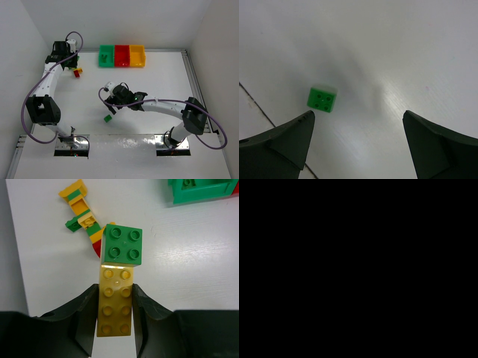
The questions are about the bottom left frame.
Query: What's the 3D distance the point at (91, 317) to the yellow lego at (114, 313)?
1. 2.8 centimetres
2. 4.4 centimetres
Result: 1
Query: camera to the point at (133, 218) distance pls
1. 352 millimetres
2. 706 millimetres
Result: 1
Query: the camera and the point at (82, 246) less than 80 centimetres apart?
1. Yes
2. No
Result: 1
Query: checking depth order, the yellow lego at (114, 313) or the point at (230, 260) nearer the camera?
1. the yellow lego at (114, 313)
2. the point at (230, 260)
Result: 1
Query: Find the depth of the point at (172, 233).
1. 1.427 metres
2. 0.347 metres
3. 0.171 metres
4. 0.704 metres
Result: 2
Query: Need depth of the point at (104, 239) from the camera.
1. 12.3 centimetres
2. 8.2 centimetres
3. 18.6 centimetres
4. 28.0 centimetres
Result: 1
